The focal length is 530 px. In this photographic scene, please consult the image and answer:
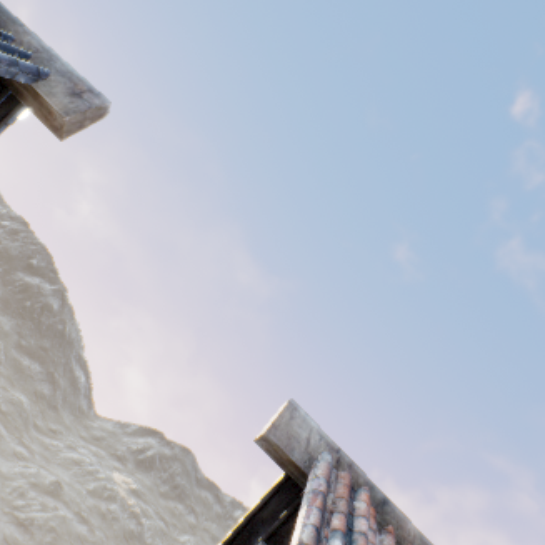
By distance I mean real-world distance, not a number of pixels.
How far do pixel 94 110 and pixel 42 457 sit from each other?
8024cm

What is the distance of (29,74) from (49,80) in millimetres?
188

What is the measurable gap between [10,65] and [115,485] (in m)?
89.9

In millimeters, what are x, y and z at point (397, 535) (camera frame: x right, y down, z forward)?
(948, 1910, 4065)

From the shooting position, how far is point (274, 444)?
4053 millimetres

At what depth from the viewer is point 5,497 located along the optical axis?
5745cm

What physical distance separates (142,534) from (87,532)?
15.1m

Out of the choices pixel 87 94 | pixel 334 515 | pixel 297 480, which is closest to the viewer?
pixel 334 515

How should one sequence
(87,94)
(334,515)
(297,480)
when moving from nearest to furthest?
(334,515), (87,94), (297,480)

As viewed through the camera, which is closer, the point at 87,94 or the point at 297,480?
the point at 87,94

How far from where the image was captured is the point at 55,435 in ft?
281

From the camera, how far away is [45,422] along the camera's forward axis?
8585 cm

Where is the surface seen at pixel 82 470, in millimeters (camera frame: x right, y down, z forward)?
(-25609, 26753, 79759)

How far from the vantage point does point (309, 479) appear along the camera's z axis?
3.85 meters

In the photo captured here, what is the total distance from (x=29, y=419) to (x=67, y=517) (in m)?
20.4

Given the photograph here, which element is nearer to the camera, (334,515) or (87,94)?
(334,515)

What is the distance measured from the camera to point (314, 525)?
3.23m

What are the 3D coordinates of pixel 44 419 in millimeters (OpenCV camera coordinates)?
(-33412, 21191, 85957)

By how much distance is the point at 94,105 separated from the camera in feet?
12.7

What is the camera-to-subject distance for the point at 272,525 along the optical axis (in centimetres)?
423

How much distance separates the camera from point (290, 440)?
161 inches

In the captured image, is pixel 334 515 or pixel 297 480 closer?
pixel 334 515

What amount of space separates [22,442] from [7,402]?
6.35 metres
